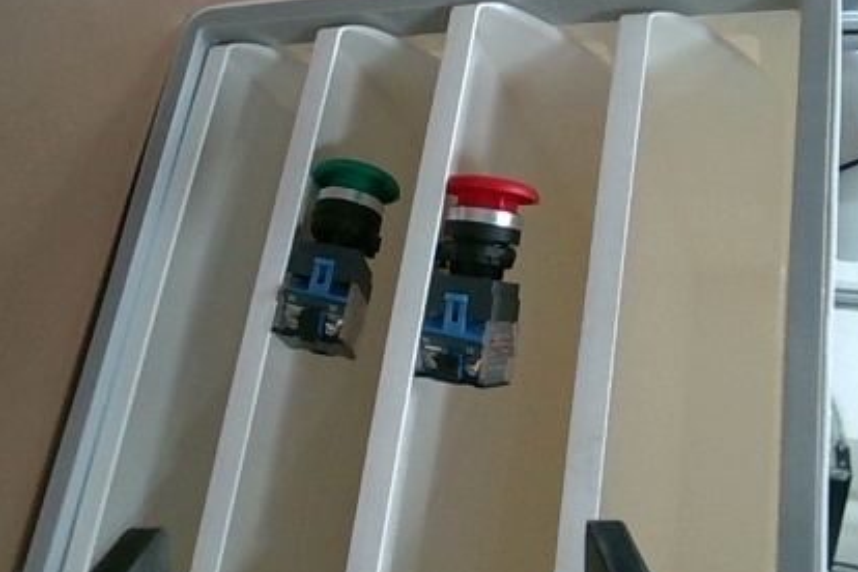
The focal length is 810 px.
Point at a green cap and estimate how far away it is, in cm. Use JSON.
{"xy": [353, 175], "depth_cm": 33.2}
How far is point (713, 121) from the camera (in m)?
0.34
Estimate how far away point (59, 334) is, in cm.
33.7
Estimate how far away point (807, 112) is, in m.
0.27
